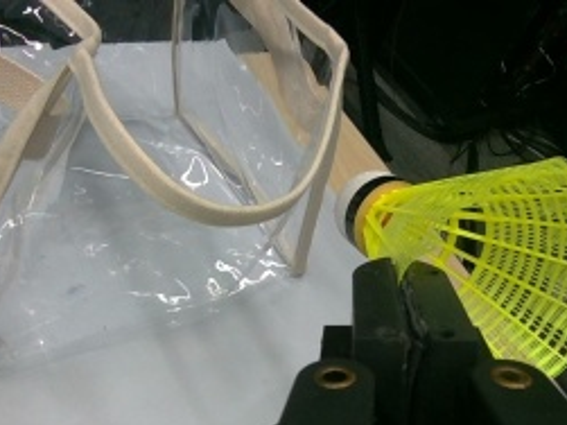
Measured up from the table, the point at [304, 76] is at 16.5 centimetres.
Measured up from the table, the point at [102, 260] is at 0.0 centimetres.
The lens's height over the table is 32.1 centimetres.
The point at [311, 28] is 20.1 centimetres above the table.
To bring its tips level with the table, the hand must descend 23.3 centimetres.
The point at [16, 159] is 14.1 centimetres above the table.
